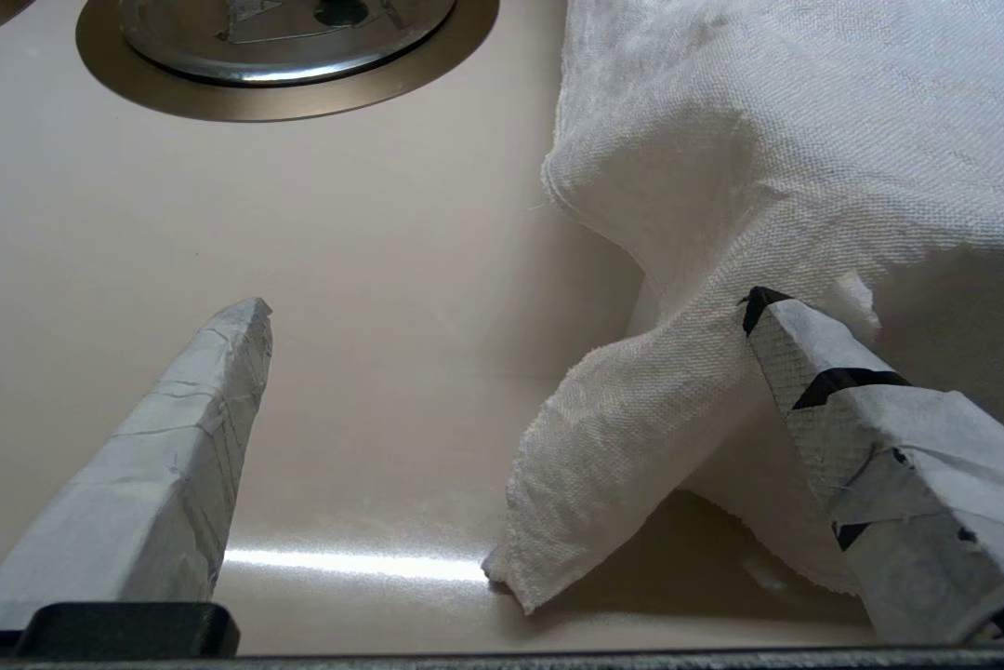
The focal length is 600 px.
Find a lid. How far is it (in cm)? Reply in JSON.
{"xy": [259, 43], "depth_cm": 35.7}
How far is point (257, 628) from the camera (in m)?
0.186
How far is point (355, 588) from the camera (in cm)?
19.2
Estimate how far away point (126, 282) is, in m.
0.264
